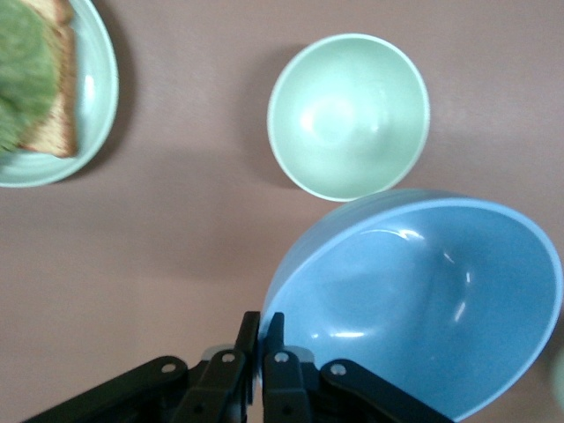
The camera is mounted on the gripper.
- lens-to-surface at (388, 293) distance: 7.9 inches
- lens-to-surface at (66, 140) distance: 11.7 inches
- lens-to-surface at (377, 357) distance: 7.9 inches
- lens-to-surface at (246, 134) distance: 13.1 inches
